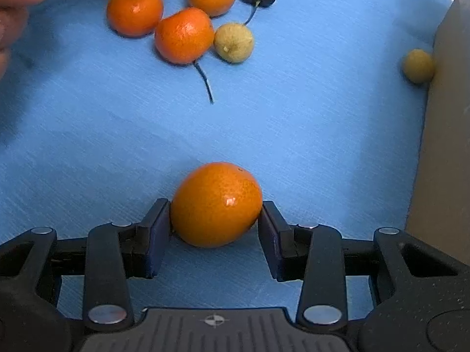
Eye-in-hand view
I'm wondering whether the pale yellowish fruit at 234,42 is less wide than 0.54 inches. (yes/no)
No
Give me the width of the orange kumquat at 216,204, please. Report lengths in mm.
30
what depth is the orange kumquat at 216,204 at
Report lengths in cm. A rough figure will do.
12
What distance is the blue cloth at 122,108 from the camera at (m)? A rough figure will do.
0.21
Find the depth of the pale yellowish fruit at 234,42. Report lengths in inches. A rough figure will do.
9
